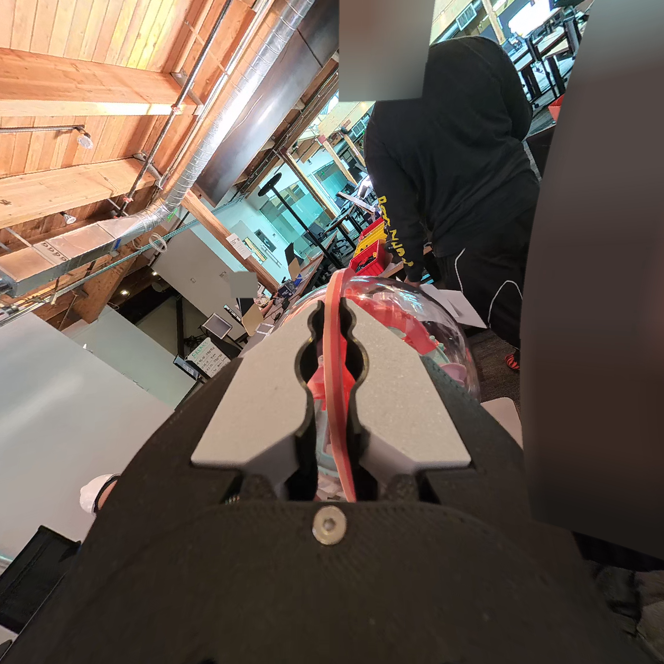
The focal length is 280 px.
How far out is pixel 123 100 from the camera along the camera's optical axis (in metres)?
2.516

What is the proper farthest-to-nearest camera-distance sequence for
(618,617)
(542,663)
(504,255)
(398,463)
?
(504,255) > (618,617) > (398,463) > (542,663)

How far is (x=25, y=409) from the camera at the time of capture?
343.8 cm

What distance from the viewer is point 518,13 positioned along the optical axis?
411.6 centimetres

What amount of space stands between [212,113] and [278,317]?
2.466 meters

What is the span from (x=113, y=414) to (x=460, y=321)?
16.177ft

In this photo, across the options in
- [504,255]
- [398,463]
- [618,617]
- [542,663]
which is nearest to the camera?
[542,663]

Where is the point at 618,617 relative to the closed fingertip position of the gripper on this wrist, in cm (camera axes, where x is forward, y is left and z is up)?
(55.4, -72.6, -73.7)

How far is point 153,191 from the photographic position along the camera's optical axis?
4414 mm

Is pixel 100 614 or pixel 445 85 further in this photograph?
pixel 445 85

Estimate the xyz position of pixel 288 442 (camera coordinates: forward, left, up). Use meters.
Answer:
(0.068, 0.011, -0.027)

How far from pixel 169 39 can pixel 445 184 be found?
3.742 metres

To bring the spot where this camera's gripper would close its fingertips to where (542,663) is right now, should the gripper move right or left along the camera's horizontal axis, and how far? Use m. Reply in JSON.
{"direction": "right", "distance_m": 0.027}

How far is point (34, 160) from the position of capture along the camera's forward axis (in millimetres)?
2777

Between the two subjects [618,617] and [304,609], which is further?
[618,617]

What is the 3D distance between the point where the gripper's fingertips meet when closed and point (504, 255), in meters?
1.174

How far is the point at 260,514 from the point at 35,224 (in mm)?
5242

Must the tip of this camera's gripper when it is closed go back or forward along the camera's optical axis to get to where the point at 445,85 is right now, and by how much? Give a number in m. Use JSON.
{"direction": "forward", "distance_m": 0.690}

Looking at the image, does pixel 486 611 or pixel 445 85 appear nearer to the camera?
pixel 486 611

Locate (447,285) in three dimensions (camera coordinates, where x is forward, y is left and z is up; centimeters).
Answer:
(124.7, -51.8, 20.8)

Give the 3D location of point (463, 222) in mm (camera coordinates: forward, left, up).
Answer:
(1019, -480, 400)

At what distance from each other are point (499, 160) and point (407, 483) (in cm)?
118.7

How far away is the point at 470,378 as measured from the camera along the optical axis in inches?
7.21

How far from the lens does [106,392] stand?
4.114 meters

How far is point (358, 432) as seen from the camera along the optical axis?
7.0 cm

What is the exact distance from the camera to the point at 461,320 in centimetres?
98.5

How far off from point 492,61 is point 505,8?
5.949 m
